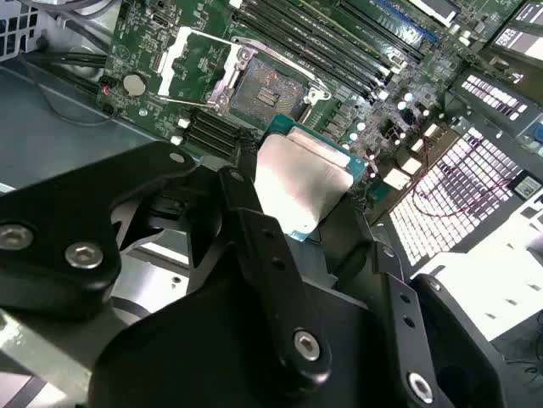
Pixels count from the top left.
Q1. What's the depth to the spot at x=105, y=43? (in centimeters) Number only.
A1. 30.9

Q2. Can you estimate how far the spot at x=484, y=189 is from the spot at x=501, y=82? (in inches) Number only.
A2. 3.2

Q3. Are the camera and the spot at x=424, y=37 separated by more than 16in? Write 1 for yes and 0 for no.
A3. 0

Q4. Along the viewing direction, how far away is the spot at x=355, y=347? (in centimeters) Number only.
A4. 7.6

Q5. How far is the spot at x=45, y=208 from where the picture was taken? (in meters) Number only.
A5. 0.065

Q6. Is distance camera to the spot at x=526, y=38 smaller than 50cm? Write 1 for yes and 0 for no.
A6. 1

